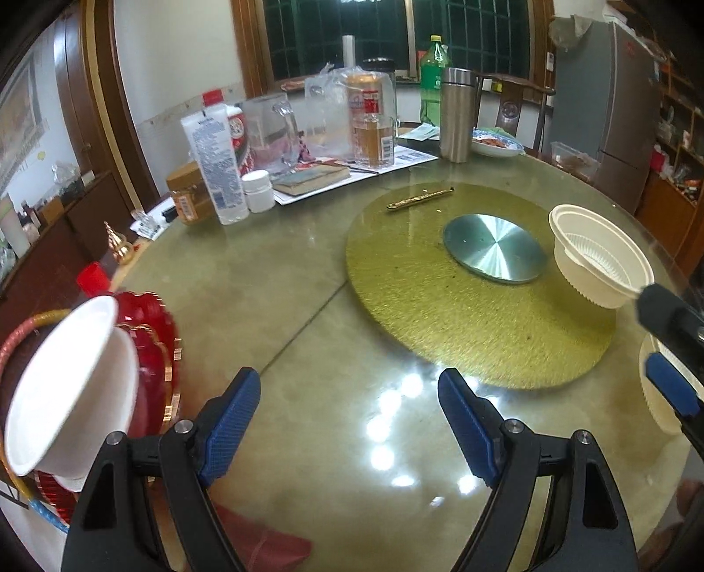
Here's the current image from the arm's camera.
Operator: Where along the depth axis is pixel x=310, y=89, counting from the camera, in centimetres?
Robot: 37.7
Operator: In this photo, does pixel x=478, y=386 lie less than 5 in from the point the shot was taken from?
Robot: No
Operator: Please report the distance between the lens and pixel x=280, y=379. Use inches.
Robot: 8.3
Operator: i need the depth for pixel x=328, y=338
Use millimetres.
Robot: 234
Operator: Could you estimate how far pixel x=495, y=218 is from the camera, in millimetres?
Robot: 296
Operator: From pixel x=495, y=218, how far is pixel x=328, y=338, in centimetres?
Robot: 25.1
